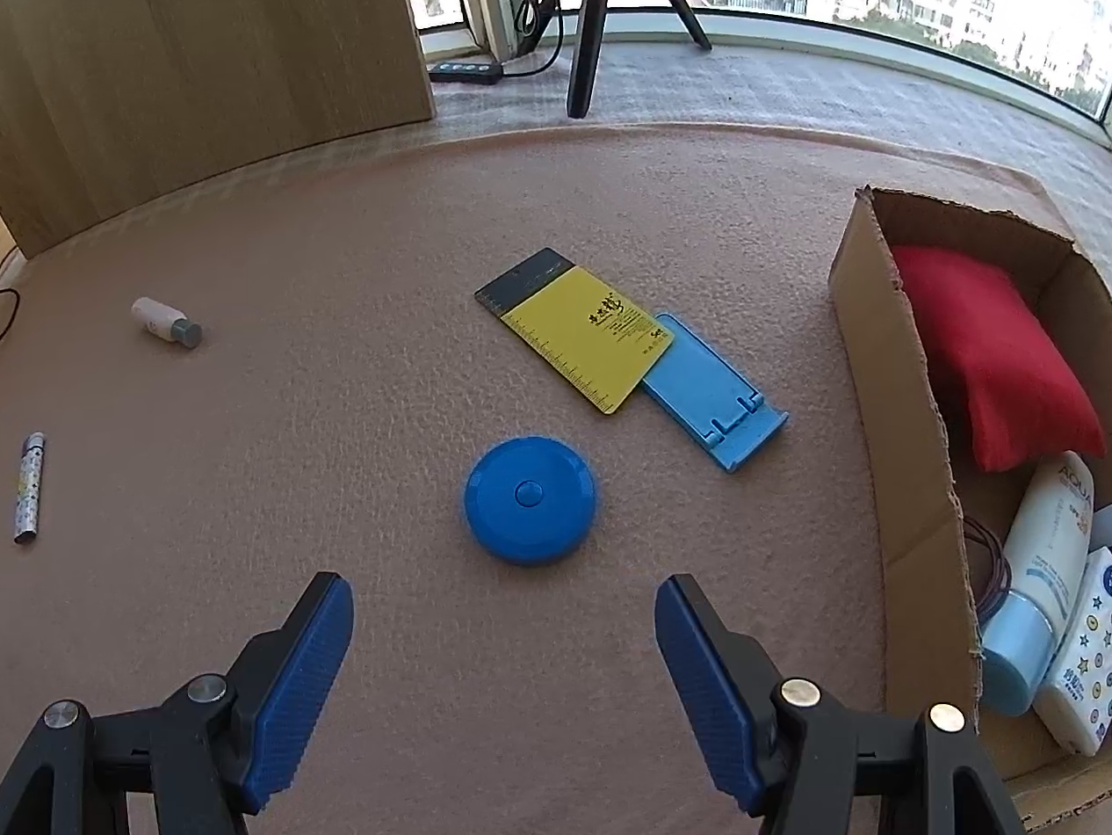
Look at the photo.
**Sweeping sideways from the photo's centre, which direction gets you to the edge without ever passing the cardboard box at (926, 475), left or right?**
left

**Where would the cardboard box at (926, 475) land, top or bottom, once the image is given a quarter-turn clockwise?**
bottom

